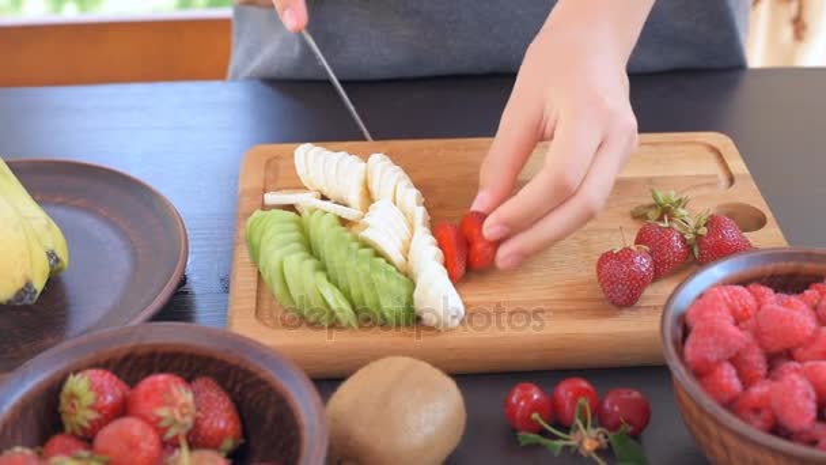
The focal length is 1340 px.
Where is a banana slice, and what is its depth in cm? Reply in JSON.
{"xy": [330, 208], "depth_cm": 70.9}
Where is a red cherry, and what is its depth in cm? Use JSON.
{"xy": [527, 407], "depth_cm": 59.4}
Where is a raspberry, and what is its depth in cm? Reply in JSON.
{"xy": [712, 346], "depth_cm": 53.7}
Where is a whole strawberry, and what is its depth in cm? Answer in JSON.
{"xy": [213, 418], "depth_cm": 51.7}
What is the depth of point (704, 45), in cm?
84.6
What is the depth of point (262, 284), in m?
0.677
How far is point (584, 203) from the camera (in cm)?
65.5
